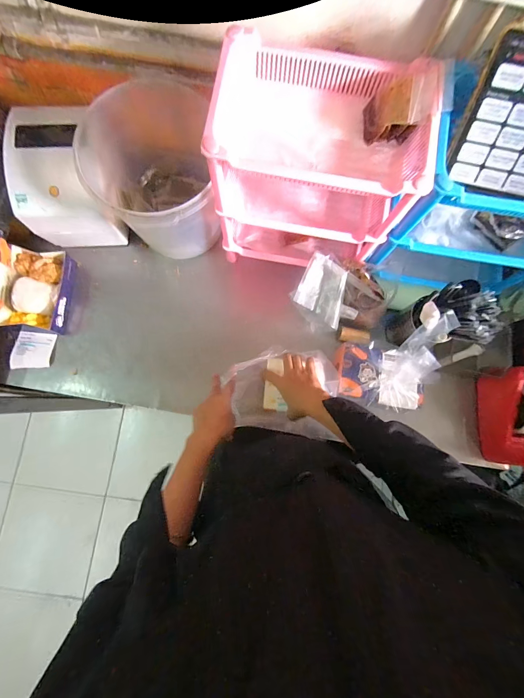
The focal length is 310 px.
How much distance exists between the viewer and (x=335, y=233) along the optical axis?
551mm

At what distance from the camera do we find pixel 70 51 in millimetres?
518

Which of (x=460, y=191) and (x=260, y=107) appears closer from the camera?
(x=460, y=191)

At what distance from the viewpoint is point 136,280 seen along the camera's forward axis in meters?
0.72

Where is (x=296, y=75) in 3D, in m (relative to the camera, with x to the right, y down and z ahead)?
(0.052, -0.414, 0.463)

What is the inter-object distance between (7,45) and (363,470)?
2.941 feet

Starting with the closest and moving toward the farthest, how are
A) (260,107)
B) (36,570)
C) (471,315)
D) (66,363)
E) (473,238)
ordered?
(260,107), (471,315), (473,238), (66,363), (36,570)

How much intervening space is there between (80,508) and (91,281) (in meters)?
1.80

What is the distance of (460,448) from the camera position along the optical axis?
2.240 ft

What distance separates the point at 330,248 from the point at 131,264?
46.9cm

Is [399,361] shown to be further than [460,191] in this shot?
Yes

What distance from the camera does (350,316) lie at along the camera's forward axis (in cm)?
65.2

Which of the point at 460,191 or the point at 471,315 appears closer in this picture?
the point at 460,191

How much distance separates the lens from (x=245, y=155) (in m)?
0.46

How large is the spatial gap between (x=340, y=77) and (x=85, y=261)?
61.7 cm

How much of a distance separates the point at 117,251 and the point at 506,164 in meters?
0.74

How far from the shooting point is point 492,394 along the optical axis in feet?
2.14

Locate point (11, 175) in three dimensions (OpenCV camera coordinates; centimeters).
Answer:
(-45.0, -31.2, 55.1)

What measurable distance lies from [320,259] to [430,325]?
0.754 feet

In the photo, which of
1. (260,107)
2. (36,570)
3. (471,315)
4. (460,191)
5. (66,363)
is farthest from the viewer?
(36,570)

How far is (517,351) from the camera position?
2.315 ft

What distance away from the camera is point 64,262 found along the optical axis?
67.1 cm

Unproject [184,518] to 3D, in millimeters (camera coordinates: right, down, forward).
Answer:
(-105, 231, 417)
